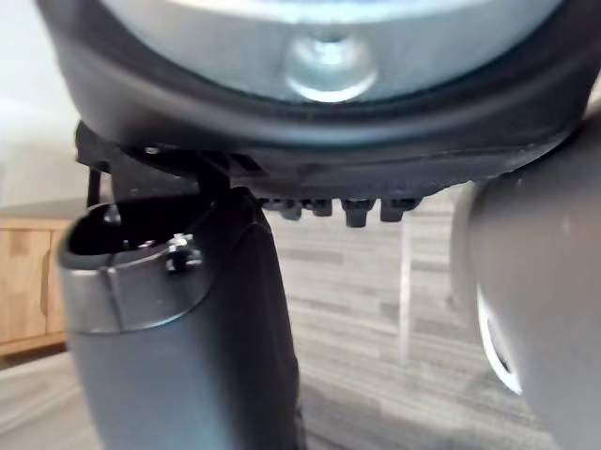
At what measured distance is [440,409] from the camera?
0.664m

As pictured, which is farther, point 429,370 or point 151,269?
point 429,370

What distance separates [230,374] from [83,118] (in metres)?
0.059

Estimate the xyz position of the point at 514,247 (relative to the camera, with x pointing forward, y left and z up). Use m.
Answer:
(0.069, -0.050, -0.004)

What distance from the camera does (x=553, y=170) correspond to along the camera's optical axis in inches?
2.80

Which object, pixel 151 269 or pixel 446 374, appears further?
pixel 446 374

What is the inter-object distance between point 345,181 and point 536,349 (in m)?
0.062

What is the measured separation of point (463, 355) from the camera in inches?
24.82

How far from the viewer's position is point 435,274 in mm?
646

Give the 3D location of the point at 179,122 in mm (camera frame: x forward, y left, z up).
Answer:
(51, 23, 19)

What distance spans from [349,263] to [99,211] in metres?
0.712

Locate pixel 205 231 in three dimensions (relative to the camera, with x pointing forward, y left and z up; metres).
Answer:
(0.053, 0.019, 0.000)

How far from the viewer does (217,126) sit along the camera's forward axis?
52mm

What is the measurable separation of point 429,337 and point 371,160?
718 mm

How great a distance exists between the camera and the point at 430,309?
659mm

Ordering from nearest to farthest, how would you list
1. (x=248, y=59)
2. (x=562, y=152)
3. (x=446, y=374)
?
(x=248, y=59)
(x=562, y=152)
(x=446, y=374)

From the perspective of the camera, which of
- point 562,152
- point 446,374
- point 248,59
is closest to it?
point 248,59

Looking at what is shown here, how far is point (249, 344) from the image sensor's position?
0.200 ft

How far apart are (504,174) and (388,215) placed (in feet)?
0.169

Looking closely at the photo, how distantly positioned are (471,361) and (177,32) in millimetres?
767

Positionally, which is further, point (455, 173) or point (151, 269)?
point (455, 173)

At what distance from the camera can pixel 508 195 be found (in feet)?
0.297

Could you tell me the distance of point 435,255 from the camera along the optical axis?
0.642 metres
